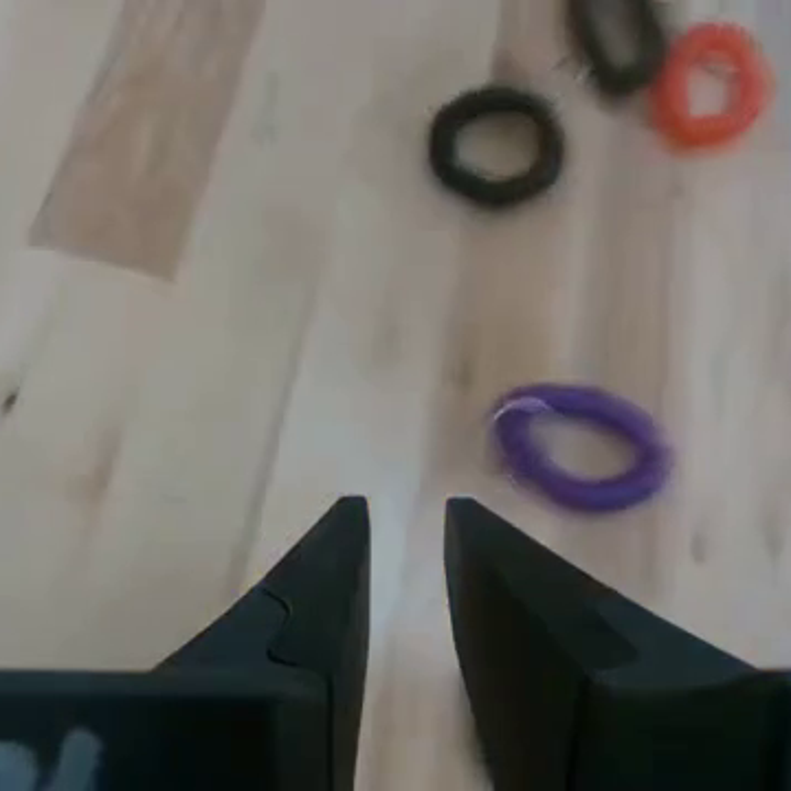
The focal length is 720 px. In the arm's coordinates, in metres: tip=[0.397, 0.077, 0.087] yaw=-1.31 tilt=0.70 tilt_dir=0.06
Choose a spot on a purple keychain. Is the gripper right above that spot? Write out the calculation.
Purple keychain: at (587, 405)
Where the gripper would land: (320, 577)
Gap right in the picture ≈ 0.083 m
Gap up in the picture ≈ 0.054 m
Picture right, in the arm's axes = (cos(yaw), sin(yaw)) = (cos(-1.31), sin(-1.31)) = (0.258, -0.966)
Picture up, in the arm's axes = (-sin(yaw), cos(yaw)) = (0.966, 0.258)
Move = gap right * picture right + gap up * picture up = 0.083 * (0.258, -0.966) + 0.054 * (0.966, 0.258) = (0.074, -0.066) m
New position = tip + move = (0.397, 0.077) + (0.074, -0.066) = (0.471, 0.011) m
Length of the move = sqrt(0.074^2 + (-0.066)^2) = 0.099 m
Lined up (within 0.02 m)? 0.099 >= 0.02, so no
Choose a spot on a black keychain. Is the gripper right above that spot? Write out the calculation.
Black keychain: at (622, 75)
Where the gripper would land: (320, 577)
Gap right in the picture ≈ 0.111 m
Gap up in the picture ≈ 0.187 m
Picture right, in the arm's axes = (cos(yaw), sin(yaw)) = (cos(-1.31), sin(-1.31)) = (0.258, -0.966)
Picture up, in the arm's axes = (-sin(yaw), cos(yaw)) = (0.966, 0.258)
Move = gap right * picture right + gap up * picture up = 0.111 * (0.258, -0.966) + 0.187 * (0.966, 0.258) = (0.209, -0.059) m
New position = tip + move = (0.397, 0.077) + (0.209, -0.059) = (0.606, 0.018) m
Length of the move = sqrt(0.209^2 + (-0.059)^2) = 0.217 m
Lined up (within 0.02 m)? 0.217 >= 0.02, so no
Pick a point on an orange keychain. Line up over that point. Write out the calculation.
Orange keychain: at (715, 45)
Where the gripper would land: (320, 577)
Gap right in the picture ≈ 0.149 m
Gap up in the picture ≈ 0.203 m
Picture right, in the arm's axes = (cos(yaw), sin(yaw)) = (cos(-1.31), sin(-1.31)) = (0.258, -0.966)
Picture up, in the arm's axes = (-sin(yaw), cos(yaw)) = (0.966, 0.258)
Move = gap right * picture right + gap up * picture up = 0.149 * (0.258, -0.966) + 0.203 * (0.966, 0.258) = (0.235, -0.092) m
New position = tip + move = (0.397, 0.077) + (0.235, -0.092) = (0.632, -0.015) m
Length of the move = sqrt(0.235^2 + (-0.092)^2) = 0.252 m
Lined up already (within 0.02 m)? 0.252 >= 0.02, so no
